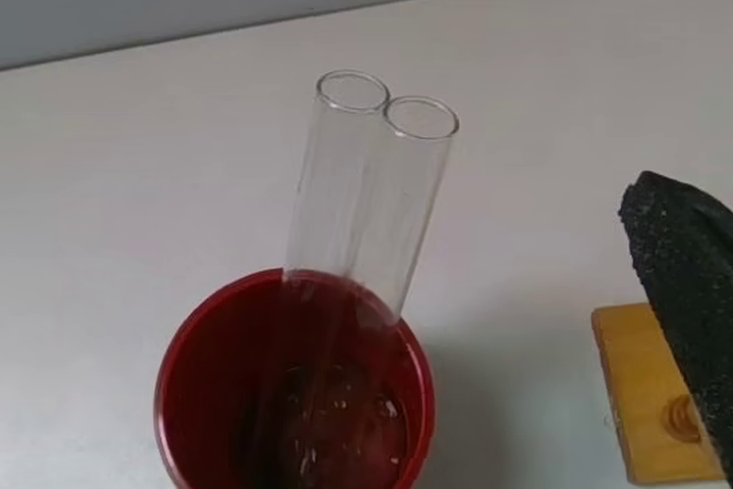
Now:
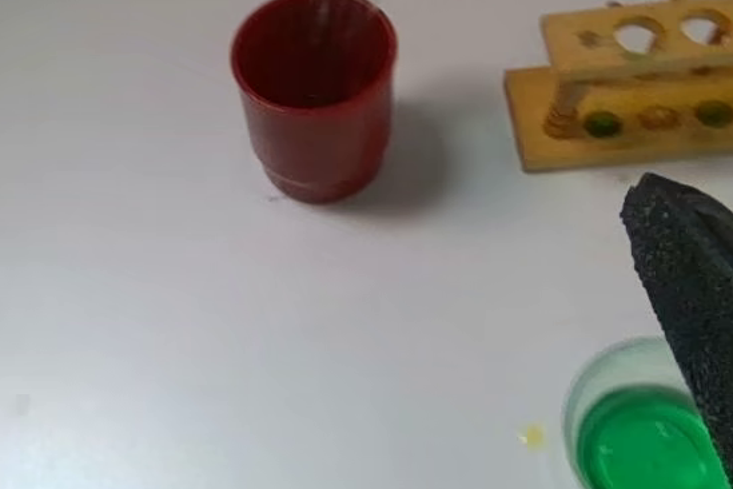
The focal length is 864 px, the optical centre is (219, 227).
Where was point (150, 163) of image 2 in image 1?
[73, 452]
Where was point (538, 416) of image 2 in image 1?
out of view
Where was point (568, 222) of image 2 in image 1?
out of view
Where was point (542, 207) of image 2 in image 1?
out of view
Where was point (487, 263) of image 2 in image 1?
out of view
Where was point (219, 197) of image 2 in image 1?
out of view
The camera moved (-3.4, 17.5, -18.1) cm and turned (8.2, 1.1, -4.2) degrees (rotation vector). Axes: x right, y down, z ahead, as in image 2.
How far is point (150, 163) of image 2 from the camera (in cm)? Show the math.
Match in image 1: (73, 452)
Lens distortion: small
With the camera's turn undone = (73, 452) rotated by (-8.2, -1.1, 4.2) degrees = (27, 578)
Disparity in y = 578 - 163 = 415 px
Pixels from centre = 578 - 227 = 351 px
Depth = (focal length * move down - pixels from centre * move ahead) / disparity = (864 * 17.5 - 351 * (-18.1)) / 415 = (15120 - (-6353.1)) / 415 = 21473.1 / 415 = 51.7 cm
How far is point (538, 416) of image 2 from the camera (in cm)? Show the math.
Match in image 1: out of view, so can't triangulate
Depth ~ 40.8 cm
